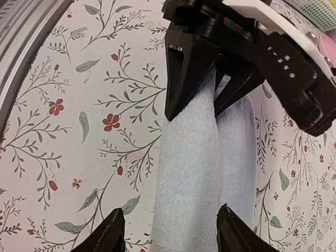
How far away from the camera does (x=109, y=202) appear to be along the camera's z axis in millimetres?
152

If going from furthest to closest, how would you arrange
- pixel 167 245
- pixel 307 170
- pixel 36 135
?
pixel 307 170, pixel 36 135, pixel 167 245

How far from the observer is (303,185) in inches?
8.43

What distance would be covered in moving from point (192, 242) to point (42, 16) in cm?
32.1

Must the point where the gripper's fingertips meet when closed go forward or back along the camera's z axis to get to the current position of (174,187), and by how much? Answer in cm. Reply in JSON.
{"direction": "forward", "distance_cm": 3.4}

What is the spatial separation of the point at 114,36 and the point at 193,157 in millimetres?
172

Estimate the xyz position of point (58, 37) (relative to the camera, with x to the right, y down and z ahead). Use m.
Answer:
(-0.140, -0.111, 0.179)

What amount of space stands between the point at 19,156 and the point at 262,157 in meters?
0.28

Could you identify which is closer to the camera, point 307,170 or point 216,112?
point 216,112

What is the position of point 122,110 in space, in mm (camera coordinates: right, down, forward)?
(-47, -15, 177)

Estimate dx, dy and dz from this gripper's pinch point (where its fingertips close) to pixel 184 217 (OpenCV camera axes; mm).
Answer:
(10, 14, 24)

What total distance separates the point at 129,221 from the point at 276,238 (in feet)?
0.66

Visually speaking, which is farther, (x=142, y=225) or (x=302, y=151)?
(x=302, y=151)

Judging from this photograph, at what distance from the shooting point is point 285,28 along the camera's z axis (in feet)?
0.20

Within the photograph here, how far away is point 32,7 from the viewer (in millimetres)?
178

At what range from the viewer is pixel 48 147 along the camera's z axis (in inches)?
5.86

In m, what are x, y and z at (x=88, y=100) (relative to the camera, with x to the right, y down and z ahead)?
(-0.083, -0.025, 0.171)

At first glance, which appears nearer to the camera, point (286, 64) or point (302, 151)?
point (286, 64)

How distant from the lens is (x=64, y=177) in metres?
0.15

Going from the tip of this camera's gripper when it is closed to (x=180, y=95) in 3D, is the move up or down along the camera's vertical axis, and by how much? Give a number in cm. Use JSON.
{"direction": "up", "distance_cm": 7.5}

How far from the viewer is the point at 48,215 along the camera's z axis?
13.2 centimetres

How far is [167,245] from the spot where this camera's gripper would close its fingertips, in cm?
4.3

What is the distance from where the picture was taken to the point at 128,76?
0.19 meters

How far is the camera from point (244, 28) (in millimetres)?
105

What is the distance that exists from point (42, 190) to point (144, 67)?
0.17 meters

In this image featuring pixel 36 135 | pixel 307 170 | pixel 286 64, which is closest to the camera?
pixel 286 64

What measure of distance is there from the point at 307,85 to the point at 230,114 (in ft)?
0.43
